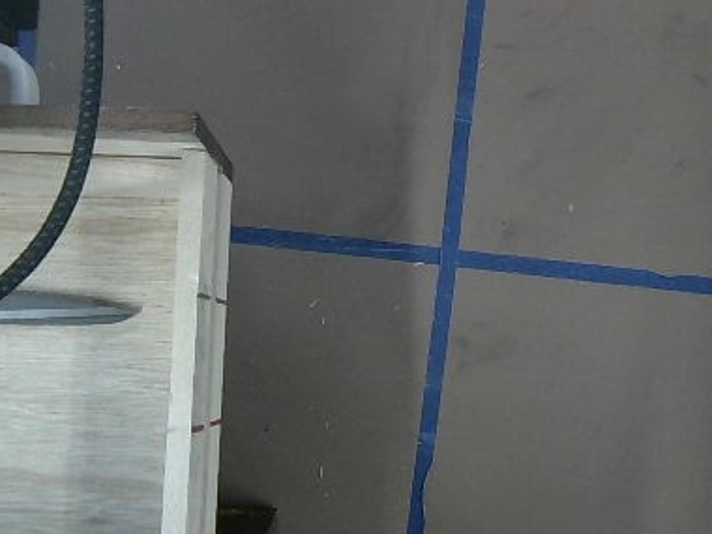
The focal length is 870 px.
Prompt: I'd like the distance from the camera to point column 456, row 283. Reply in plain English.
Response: That's 19.3 inches.

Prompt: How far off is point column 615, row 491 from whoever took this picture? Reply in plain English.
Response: The camera is 19.3 inches from point column 615, row 491.

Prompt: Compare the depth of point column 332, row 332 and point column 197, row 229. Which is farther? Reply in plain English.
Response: Point column 332, row 332, by depth.

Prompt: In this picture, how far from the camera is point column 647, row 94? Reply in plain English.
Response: 19.1 inches or so.

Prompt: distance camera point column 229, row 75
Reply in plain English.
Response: Point column 229, row 75 sits about 19.4 inches away.

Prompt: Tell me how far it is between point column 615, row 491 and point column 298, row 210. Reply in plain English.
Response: Roughly 9.6 inches in a straight line.

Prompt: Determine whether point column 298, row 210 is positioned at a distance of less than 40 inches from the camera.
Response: yes

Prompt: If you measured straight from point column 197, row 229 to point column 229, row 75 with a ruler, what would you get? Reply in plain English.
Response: Close to 7.0 inches.

